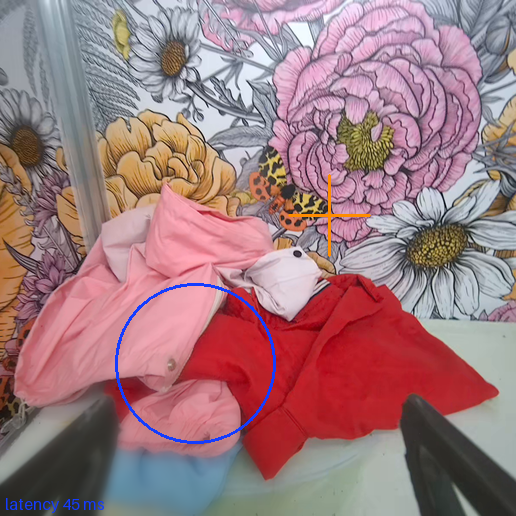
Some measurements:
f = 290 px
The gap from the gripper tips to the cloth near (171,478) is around 22.9 cm.
